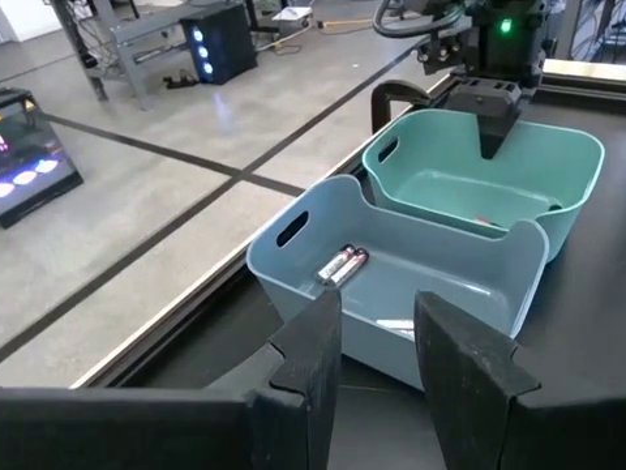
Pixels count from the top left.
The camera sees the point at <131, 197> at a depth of 225.8 cm.
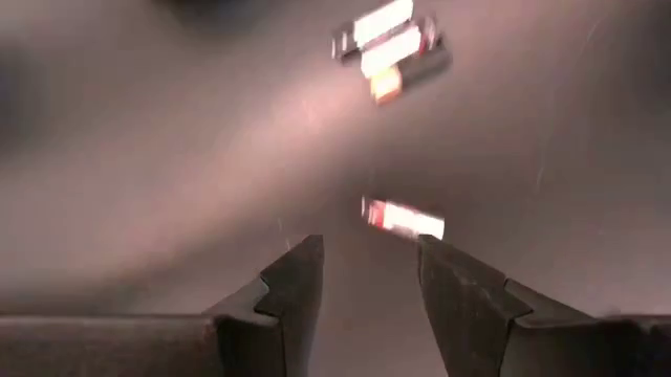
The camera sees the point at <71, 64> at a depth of 23.6 cm.
